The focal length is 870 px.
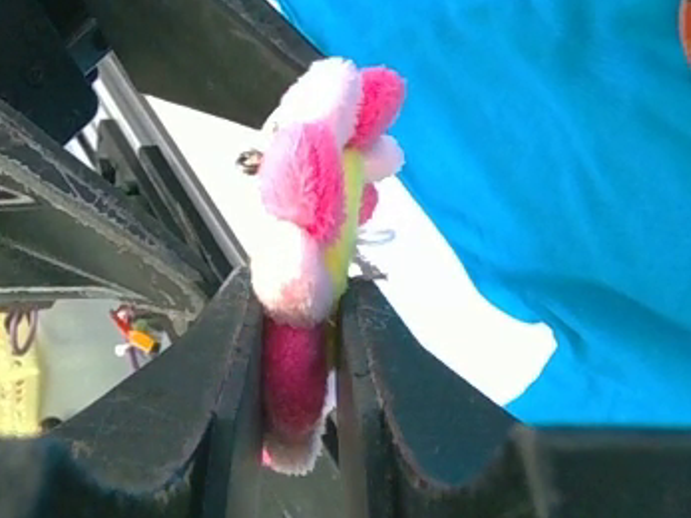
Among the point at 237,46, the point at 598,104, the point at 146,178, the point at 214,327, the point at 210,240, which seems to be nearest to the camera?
the point at 214,327

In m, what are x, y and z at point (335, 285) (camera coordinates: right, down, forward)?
(-0.002, 0.004, 0.125)

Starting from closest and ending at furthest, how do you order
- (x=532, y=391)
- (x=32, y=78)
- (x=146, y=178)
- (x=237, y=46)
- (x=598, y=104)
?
(x=237, y=46)
(x=32, y=78)
(x=598, y=104)
(x=532, y=391)
(x=146, y=178)

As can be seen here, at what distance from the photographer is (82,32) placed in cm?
19.3

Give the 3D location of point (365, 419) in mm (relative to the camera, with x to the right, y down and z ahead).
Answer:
(2, 15, 85)

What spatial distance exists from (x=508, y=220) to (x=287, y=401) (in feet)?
0.574

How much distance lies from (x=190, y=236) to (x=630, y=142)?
34.2 cm

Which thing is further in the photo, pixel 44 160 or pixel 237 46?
pixel 237 46

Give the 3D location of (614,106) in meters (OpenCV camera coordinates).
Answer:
(0.074, -0.042, 0.238)

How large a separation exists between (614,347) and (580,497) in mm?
218

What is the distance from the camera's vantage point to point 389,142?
14.1cm

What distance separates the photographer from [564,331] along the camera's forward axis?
251mm

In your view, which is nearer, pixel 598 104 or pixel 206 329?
pixel 206 329

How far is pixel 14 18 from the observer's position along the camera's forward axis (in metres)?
0.177

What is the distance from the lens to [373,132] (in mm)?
135

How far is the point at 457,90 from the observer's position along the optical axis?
0.298 metres

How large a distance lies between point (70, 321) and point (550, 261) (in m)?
0.657

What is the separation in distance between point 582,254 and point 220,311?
0.551 feet

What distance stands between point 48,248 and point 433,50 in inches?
7.12

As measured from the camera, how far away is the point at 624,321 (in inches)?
9.60

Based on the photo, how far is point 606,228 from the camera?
0.823ft

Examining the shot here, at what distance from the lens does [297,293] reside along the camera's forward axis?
119 millimetres

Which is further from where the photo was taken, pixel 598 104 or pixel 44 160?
pixel 598 104
